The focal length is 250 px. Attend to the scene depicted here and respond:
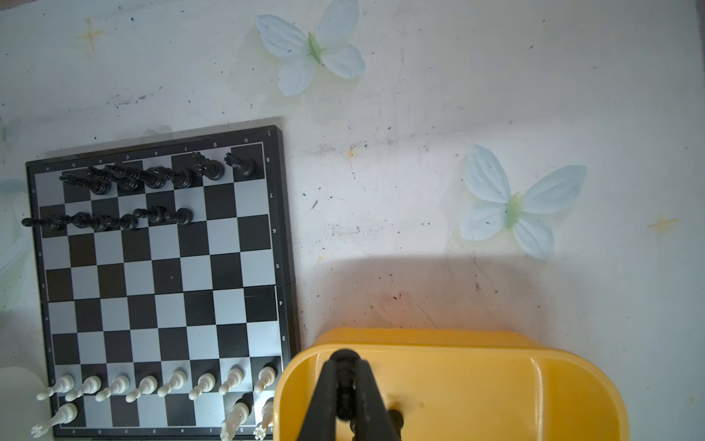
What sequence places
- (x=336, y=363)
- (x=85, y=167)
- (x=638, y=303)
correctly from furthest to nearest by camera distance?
(x=85, y=167), (x=638, y=303), (x=336, y=363)

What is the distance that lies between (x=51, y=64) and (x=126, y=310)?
10.77 inches

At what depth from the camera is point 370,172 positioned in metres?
0.24

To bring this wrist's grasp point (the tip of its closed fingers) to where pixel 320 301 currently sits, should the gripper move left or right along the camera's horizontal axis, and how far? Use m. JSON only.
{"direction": "left", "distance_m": 0.024}

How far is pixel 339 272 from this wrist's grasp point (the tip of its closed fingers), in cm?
15.5

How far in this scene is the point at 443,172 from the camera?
236 mm

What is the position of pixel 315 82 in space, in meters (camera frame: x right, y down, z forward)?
(-0.030, -0.141, 0.247)

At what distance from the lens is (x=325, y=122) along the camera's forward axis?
9.72 inches

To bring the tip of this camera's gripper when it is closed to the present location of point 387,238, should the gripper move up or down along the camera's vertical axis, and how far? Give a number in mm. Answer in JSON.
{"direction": "up", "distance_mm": 45}

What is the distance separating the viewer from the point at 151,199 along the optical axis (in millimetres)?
250

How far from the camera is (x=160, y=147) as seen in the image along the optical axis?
24.9 centimetres

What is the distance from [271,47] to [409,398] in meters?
0.35

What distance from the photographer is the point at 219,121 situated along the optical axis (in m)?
0.26

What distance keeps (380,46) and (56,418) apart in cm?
48.0

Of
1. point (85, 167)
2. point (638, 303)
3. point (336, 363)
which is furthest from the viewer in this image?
point (85, 167)

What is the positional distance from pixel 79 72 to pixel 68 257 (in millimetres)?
191

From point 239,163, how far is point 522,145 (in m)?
0.26

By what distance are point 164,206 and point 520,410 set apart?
39.0cm

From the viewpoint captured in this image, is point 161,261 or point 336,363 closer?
point 336,363

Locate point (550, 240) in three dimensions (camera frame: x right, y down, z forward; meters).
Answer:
(0.189, 0.006, 0.227)

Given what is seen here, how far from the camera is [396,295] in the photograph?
24.3cm

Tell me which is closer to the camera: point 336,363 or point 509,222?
point 336,363

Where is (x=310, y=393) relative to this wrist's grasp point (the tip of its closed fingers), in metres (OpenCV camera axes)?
(-0.033, 0.097, 0.150)

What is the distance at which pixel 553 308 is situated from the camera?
228 millimetres

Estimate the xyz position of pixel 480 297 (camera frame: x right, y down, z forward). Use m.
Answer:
(0.128, 0.057, 0.235)

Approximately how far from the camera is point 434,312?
239mm

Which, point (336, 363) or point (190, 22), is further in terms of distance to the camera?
point (190, 22)
